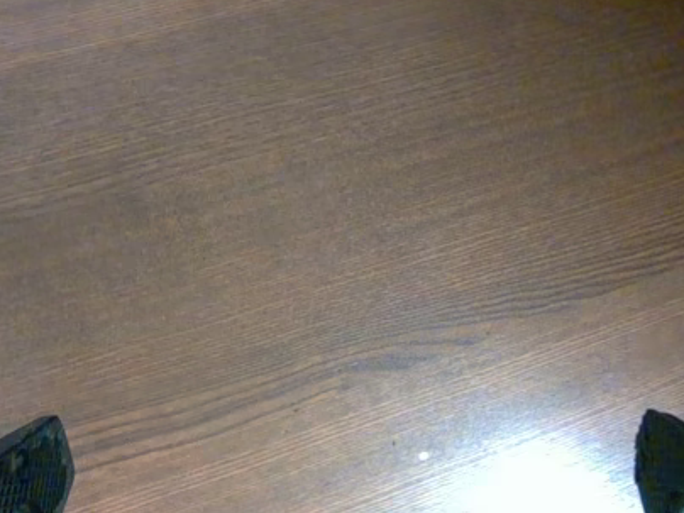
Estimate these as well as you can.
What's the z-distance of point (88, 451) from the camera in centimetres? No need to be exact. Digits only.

34

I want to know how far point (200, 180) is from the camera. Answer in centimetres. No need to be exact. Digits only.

37

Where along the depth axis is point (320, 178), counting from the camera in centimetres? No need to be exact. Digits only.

38

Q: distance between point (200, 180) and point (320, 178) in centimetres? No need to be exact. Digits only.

8

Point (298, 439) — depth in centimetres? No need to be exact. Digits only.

36

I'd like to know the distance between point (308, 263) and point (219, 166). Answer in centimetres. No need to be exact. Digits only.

9

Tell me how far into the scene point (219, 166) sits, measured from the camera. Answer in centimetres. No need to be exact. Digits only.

37

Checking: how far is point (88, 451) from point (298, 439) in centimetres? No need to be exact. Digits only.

13

